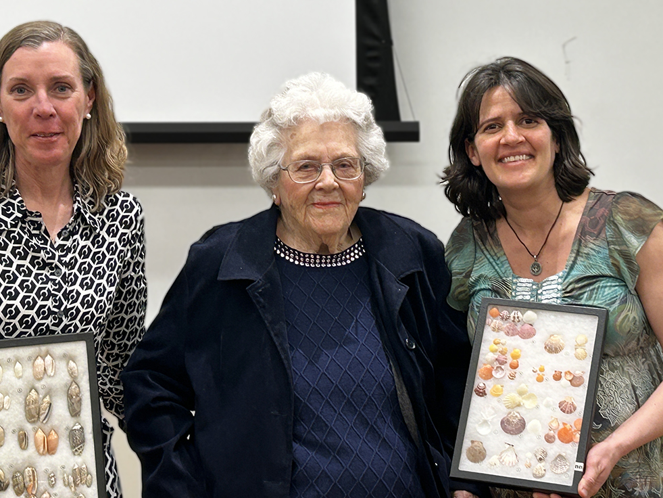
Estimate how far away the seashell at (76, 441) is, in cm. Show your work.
Opposite edges: (75, 423), (78, 455)
Actual size ≈ 7.0 cm
Apparent size = √((78 - 75)² + (455 - 423)²) = 32 px
Focal length ≈ 790 px
Distance = focal length × actual size / apparent size = 790 × 7.0 / 32 = 172.8 cm
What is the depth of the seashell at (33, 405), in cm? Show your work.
Opposite edges: (33, 387), (32, 423)
Actual size ≈ 7.7 cm
Apparent size = √((33 - 32)² + (423 - 387)²) = 36 px
Distance = focal length × actual size / apparent size = 790 × 7.7 / 36 = 169.0 cm
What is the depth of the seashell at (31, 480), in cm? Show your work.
Opposite edges: (28, 466), (32, 494)
Actual size ≈ 6.1 cm
Apparent size = √((32 - 28)² + (494 - 466)²) = 28 px
Distance = focal length × actual size / apparent size = 790 × 6.1 / 28 = 172.1 cm
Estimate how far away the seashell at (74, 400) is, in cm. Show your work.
Opposite edges: (72, 380), (76, 416)
Actual size ≈ 8.0 cm
Apparent size = √((76 - 72)² + (416 - 380)²) = 36 px
Distance = focal length × actual size / apparent size = 790 × 8.0 / 36 = 175.6 cm
